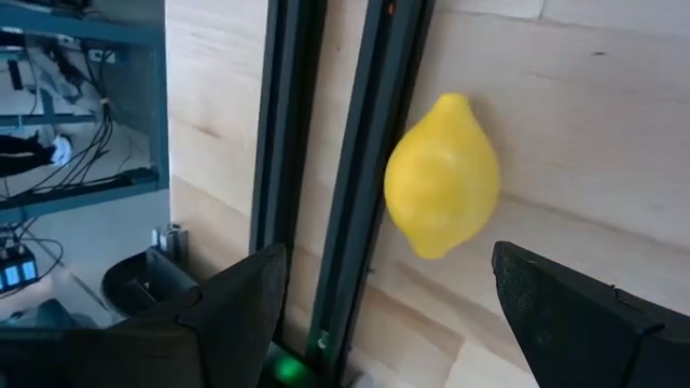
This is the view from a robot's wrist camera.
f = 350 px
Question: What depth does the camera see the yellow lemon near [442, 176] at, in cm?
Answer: roughly 13.1 cm

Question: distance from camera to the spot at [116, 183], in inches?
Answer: roughly 69.5 in

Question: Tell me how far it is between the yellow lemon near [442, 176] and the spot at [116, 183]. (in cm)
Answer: roughly 203.6 cm

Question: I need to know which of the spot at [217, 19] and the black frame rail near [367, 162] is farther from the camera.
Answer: the spot at [217, 19]

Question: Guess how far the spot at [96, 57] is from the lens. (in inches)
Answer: roughly 79.4 in

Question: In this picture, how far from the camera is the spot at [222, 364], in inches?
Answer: roughly 3.1 in

